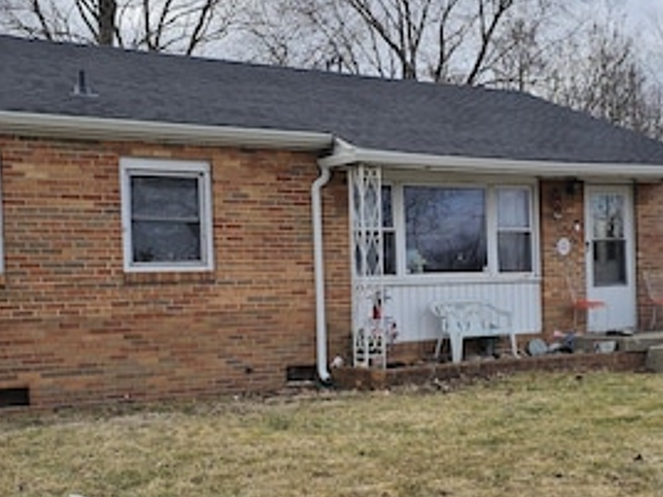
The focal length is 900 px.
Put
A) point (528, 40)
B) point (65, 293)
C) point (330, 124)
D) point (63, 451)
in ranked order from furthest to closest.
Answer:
1. point (528, 40)
2. point (330, 124)
3. point (65, 293)
4. point (63, 451)

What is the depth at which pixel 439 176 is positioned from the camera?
11476 millimetres

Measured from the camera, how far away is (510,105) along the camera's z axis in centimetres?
1457

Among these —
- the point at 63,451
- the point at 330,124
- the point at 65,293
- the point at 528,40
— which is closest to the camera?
the point at 63,451

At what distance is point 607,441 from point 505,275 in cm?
550

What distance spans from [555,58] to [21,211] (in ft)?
72.8

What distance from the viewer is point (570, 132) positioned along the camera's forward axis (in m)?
13.4

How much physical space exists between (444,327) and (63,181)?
15.8ft

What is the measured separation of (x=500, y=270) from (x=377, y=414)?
440 cm

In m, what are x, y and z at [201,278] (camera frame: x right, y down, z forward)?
(-1.41, 0.34, 10.03)

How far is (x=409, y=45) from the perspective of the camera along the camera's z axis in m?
27.8

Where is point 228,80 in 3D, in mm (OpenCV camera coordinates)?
(-1339, -2229, 12246)

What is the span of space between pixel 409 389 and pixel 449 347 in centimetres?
172

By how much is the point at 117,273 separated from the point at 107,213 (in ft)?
2.06

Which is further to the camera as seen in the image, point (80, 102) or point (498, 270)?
point (498, 270)

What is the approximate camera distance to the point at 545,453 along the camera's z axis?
6052 millimetres

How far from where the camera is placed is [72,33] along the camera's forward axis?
82.7 feet

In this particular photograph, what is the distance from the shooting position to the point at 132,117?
31.7 feet

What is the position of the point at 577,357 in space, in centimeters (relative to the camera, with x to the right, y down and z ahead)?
(307, 135, 1092)

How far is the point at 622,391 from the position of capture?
8781 millimetres

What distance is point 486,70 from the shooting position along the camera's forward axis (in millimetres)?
27797

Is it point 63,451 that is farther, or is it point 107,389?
point 107,389

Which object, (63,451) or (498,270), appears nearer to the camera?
(63,451)
